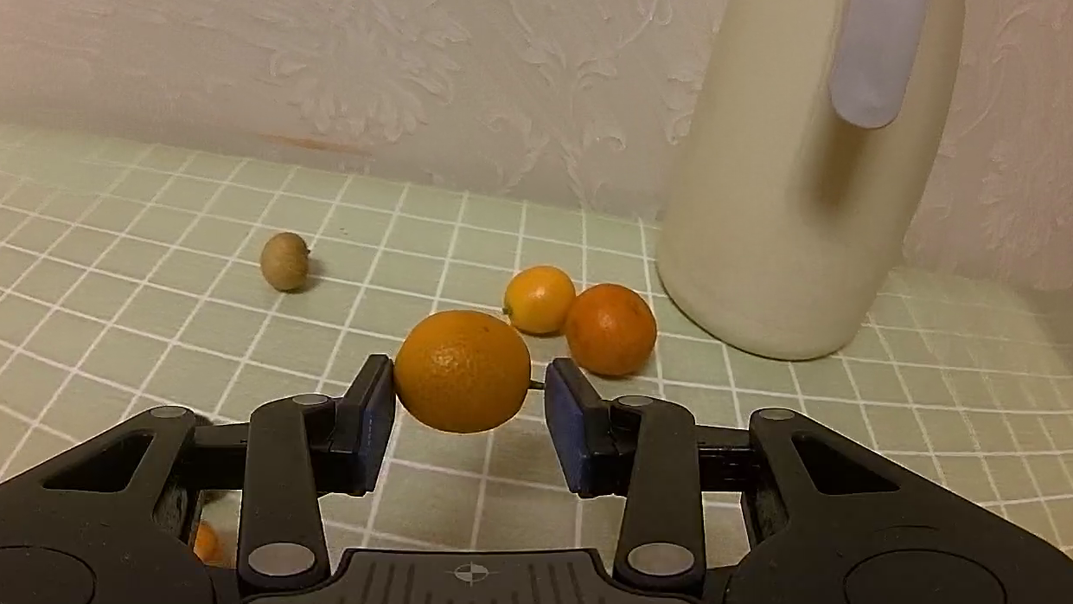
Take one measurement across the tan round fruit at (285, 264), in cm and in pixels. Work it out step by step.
Real size ≈ 3.1 cm
Edges: (285, 231), (285, 293)
Apparent size = 293 − 231 = 62 px
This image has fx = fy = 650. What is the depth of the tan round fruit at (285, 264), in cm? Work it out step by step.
Depth = focal length × real size ÷ apparent size = 650 × 3.1 ÷ 62 = 32.5 cm
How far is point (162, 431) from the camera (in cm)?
8.3
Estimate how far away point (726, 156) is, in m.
0.29
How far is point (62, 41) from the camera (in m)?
0.43
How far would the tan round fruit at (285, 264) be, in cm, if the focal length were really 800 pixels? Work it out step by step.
Depth = focal length × real size ÷ apparent size = 800 × 3.1 ÷ 62 = 40.0 cm
